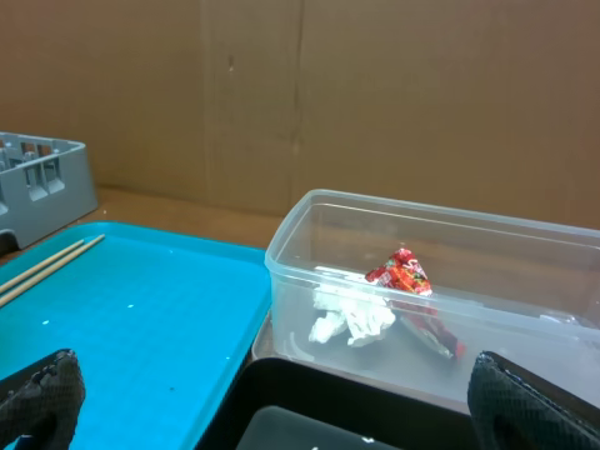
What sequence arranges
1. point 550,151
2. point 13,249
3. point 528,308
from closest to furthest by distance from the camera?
point 528,308
point 13,249
point 550,151

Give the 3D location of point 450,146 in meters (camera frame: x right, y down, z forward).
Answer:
(0.200, -0.105, 0.554)

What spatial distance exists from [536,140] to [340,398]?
42.2cm

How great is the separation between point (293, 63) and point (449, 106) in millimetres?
215

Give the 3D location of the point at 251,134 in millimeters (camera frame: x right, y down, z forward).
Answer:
(-74, -138, 615)

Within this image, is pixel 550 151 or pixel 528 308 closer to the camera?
pixel 528 308

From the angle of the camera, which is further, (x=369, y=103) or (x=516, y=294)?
(x=369, y=103)

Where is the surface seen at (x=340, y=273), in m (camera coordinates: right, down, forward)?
(0.047, 0.057, 0.484)

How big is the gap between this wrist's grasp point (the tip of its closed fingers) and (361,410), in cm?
22.5

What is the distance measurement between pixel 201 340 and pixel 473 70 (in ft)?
1.467

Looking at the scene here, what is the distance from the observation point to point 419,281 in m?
0.411

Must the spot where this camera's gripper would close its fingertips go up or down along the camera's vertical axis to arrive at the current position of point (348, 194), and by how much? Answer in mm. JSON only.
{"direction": "up", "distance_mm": 69}

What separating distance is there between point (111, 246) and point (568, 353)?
1.595 feet

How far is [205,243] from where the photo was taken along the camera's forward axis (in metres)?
0.518

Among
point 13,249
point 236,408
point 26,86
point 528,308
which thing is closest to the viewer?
point 236,408

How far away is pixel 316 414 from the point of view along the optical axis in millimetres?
303

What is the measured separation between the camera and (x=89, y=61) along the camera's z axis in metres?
0.638

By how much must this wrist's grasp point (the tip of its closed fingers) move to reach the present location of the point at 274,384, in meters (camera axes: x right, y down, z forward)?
(-0.013, 0.085, 0.209)

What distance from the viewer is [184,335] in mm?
374

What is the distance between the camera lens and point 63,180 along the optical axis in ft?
1.819

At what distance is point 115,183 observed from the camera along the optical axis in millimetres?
723

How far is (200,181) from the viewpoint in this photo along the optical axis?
2.206 ft

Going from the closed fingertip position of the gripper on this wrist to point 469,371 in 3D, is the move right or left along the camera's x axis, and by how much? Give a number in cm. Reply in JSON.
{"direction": "right", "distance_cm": 13.2}

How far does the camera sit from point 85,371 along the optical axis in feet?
1.059

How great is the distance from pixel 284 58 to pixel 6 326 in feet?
1.501

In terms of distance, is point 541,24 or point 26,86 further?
point 26,86

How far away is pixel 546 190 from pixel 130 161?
0.640 m
